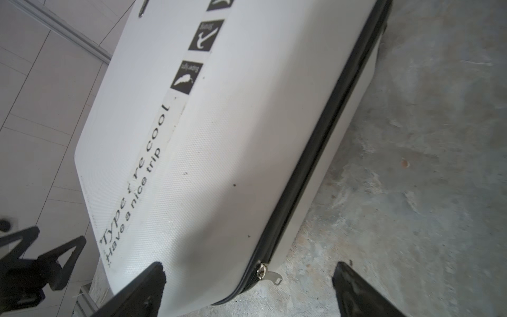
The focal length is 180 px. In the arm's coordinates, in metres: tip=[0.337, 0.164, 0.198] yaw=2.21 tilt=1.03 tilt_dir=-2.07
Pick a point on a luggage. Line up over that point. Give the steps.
Luggage: pixel (235, 84)
Going straight down, the gripper lands at: (322, 262)
Offset right in the image ~ 0.014 m (measured parallel to the ground, though from here the point appears left of the landing spot)
Offset up in the image ~ 0.094 m
Image right, in the arm's axes = (cos(yaw), sin(yaw)) = (cos(2.21), sin(2.21)) = (-0.597, 0.803)
Image up, in the arm's axes = (-sin(yaw), cos(yaw)) = (-0.803, -0.597)
Move = offset right * image right + offset up * image up = 0.014 * (-0.597, 0.803) + 0.094 * (-0.803, -0.597) = (-0.084, -0.045) m
Goal = tip + move = (0.337, 0.164) + (-0.084, -0.045) = (0.253, 0.119) m
Length of the move = sqrt((-0.084)**2 + (-0.045)**2) = 0.095 m
Lined up before moving (within 0.02 m)? 0.095 >= 0.02, so no
